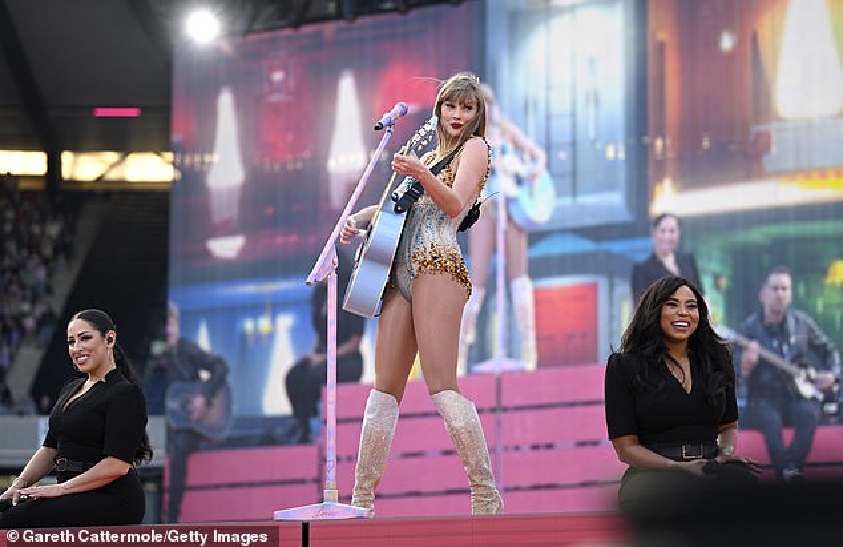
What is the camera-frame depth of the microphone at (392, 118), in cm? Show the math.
Edge pixels: (375, 130), (407, 104)
True size across the view: about 10.7 cm
Apparent size = sqrt((407 - 375)^2 + (130 - 104)^2) = 41 px
Focal length: about 2870 px
Distance = focal length * true size / apparent size = 2870 * 10.7 / 41 = 749.0 cm
